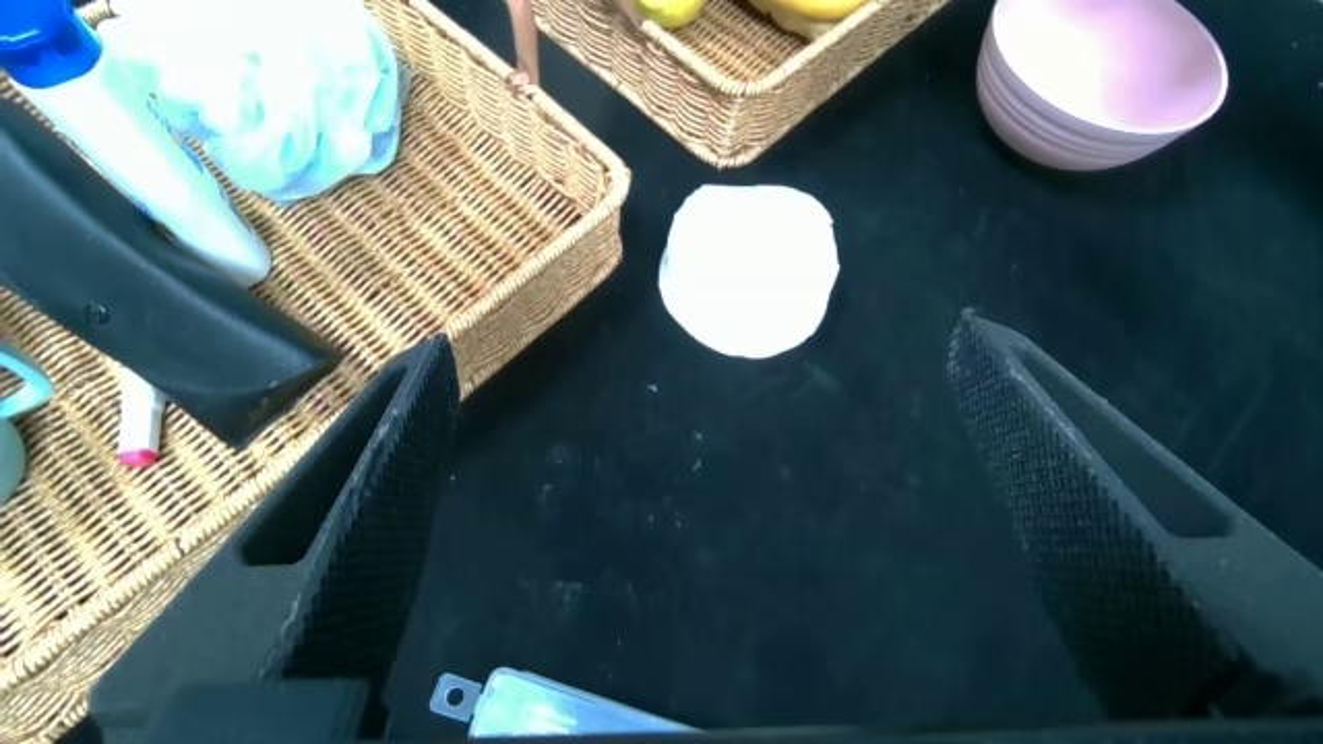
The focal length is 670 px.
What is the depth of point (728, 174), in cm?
43.5
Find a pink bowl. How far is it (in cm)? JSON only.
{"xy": [1100, 69], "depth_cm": 47.1}
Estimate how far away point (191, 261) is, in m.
0.29
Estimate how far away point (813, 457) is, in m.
0.36
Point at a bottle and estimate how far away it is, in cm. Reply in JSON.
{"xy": [56, 63], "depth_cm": 23.1}
